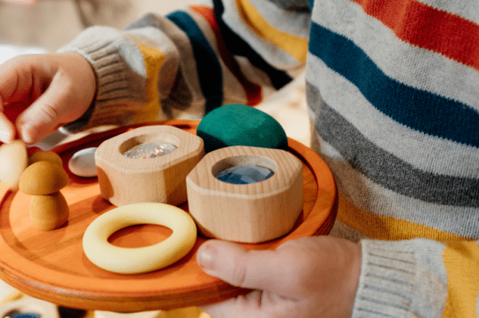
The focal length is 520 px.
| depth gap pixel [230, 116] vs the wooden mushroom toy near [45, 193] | 0.054 meters. |
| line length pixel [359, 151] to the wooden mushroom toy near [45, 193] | 0.203 meters. |
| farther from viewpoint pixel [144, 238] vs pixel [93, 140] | Pixel [93, 140]. |
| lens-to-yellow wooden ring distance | 0.268 meters. |
